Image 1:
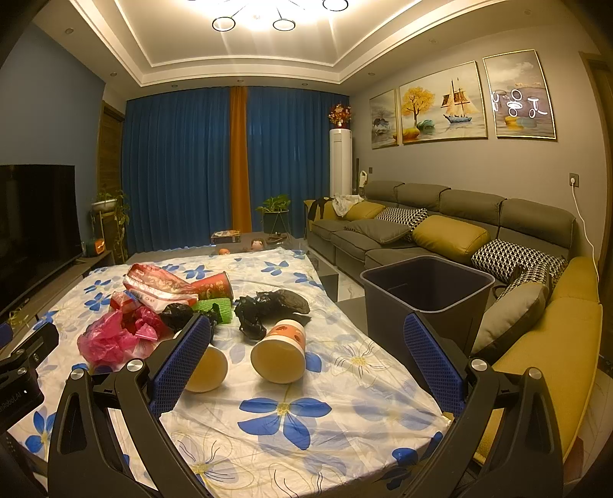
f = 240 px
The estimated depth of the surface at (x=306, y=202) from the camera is 3.14 m.
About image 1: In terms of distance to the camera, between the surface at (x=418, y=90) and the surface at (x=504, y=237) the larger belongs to the surface at (x=418, y=90).
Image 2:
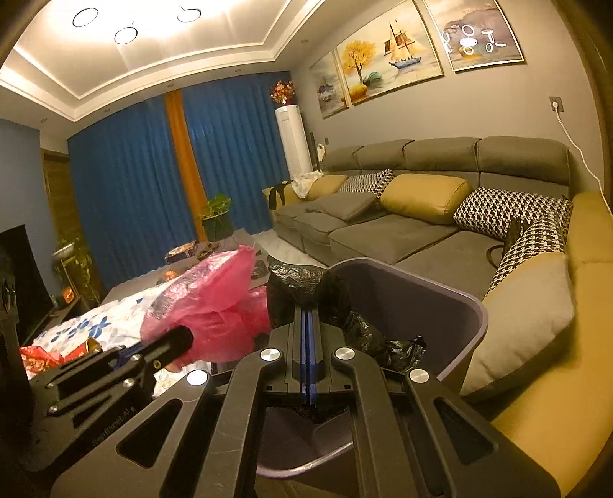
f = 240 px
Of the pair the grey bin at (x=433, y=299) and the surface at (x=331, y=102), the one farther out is the surface at (x=331, y=102).
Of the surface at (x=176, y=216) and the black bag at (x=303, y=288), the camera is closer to the black bag at (x=303, y=288).
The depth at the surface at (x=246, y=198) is 3.26 m.
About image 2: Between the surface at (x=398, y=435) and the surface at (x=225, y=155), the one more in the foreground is the surface at (x=398, y=435).
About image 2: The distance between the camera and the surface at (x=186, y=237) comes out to 3.04 m.
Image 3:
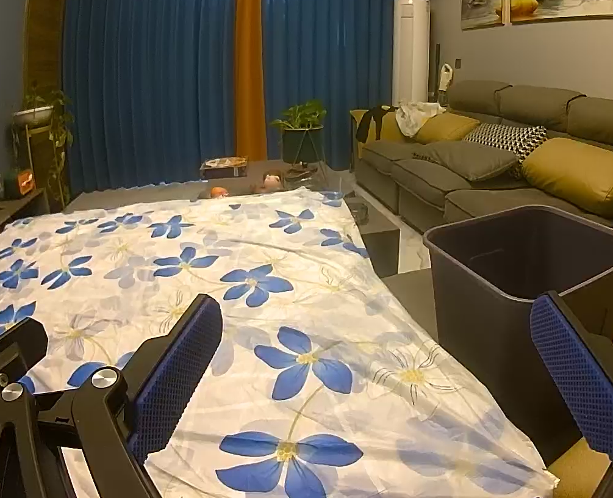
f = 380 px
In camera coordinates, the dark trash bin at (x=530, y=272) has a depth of 0.53 m.
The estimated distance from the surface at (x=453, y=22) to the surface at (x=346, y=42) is 1.03 m.
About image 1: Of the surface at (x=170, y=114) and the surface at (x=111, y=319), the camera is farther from the surface at (x=170, y=114).
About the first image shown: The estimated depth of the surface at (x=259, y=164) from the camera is 3.30 m.
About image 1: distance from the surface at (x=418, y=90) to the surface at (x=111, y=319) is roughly 3.05 m
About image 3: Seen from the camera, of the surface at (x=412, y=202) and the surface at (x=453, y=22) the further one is the surface at (x=453, y=22).
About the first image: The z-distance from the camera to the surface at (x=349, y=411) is 0.23 m.
